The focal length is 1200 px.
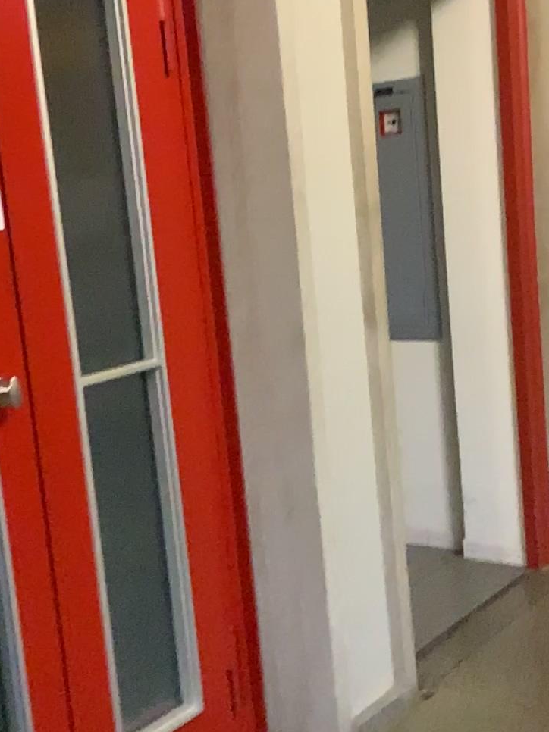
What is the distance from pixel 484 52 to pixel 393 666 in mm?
2067

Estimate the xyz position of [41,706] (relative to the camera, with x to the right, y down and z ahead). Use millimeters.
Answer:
(-492, 719, 2529)

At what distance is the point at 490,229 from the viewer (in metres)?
4.18

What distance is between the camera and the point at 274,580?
9.87 feet

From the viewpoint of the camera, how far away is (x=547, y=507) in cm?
438

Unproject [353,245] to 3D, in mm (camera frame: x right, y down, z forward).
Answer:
(204, -308, 3094)

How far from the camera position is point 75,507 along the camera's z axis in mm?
2523

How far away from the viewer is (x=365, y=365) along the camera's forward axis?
3142 mm

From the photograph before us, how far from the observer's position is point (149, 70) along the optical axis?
2.78m

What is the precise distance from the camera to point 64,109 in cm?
275

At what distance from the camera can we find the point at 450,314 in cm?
439

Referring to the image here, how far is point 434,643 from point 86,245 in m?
1.67

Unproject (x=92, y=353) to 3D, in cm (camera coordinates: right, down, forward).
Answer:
(-48, -3, 315)

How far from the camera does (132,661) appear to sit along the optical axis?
2.91 metres
